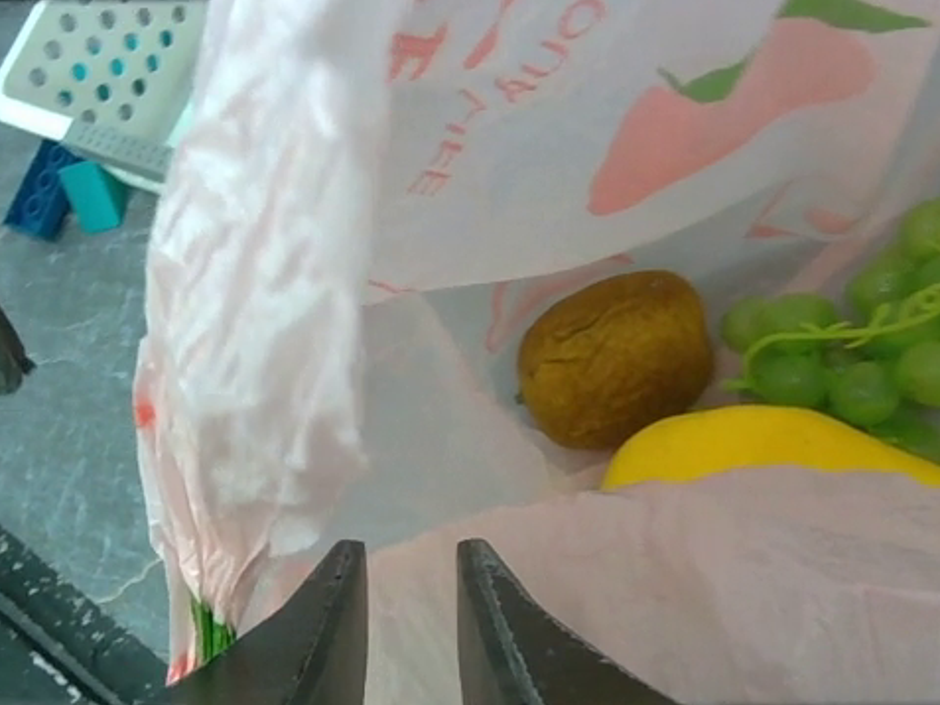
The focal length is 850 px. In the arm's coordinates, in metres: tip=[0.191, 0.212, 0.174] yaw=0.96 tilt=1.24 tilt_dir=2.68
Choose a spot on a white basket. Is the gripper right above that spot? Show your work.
White basket: at (89, 87)
Going straight down, the gripper lands at: (610, 650)
Error right in the image: about -0.222 m
Error up in the image: about 0.274 m
Image right, in the arm's axes = (cos(yaw), sin(yaw)) = (cos(0.96), sin(0.96)) = (0.574, 0.819)
Image up, in the arm's axes = (-sin(yaw), cos(yaw)) = (-0.819, 0.574)
Move = error right * image right + error up * image up = -0.222 * (0.574, 0.819) + 0.274 * (-0.819, 0.574) = (-0.352, -0.025) m
Target = tip + move = (0.191, 0.212) + (-0.352, -0.025) = (-0.161, 0.187) m
Length of the move = sqrt((-0.352)^2 + (-0.025)^2) = 0.353 m
Lined up (within 0.02 m)? 0.353 >= 0.02, so no
